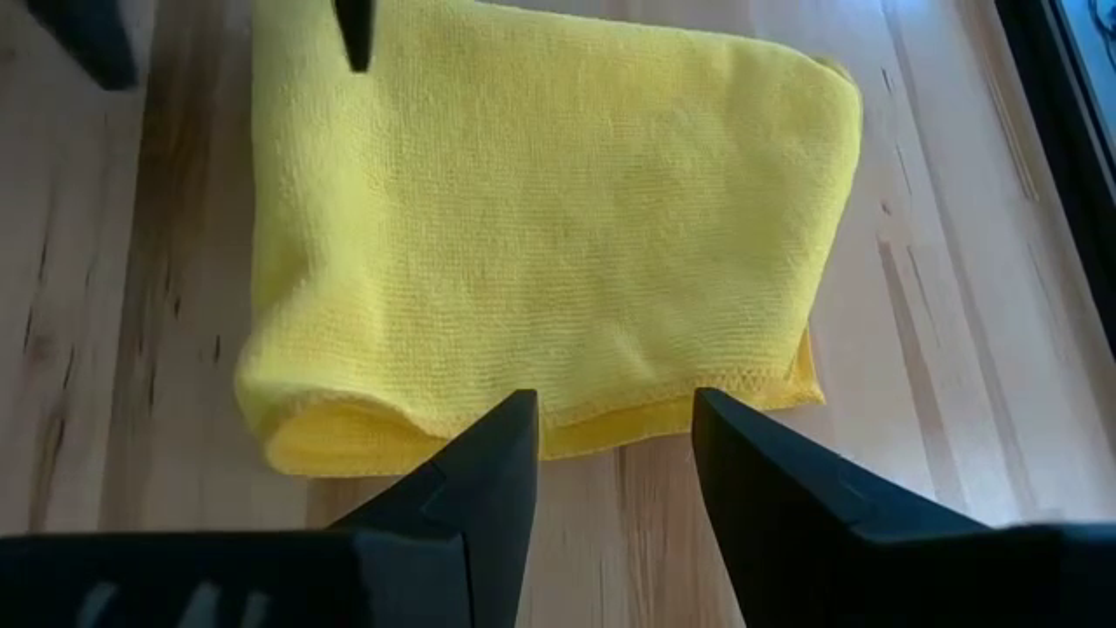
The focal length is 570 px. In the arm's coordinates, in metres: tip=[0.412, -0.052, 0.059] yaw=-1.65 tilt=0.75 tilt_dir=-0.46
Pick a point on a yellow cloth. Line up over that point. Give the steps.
Yellow cloth: pixel (551, 194)
Spot straight below the gripper: (529, 444)
Error right in the picture ≈ 0.004 m
Error up in the picture ≈ 0.082 m
Picture right, in the arm's axes = (cos(yaw), sin(yaw)) = (cos(-1.65), sin(-1.65)) = (-0.079, -0.997)
Picture up, in the arm's axes = (-sin(yaw), cos(yaw)) = (0.997, -0.079)
Move = error right · picture right + error up · picture up = 0.004 · (-0.079, -0.997) + 0.082 · (0.997, -0.079) = (0.081, -0.010) m
New position = tip + move = (0.412, -0.052) + (0.081, -0.010) = (0.493, -0.062) m
Length of the move = √(0.081² + (-0.010)²) = 0.082 m
Already lined up (within 0.02 m)? 0.082 ≥ 0.02, so no
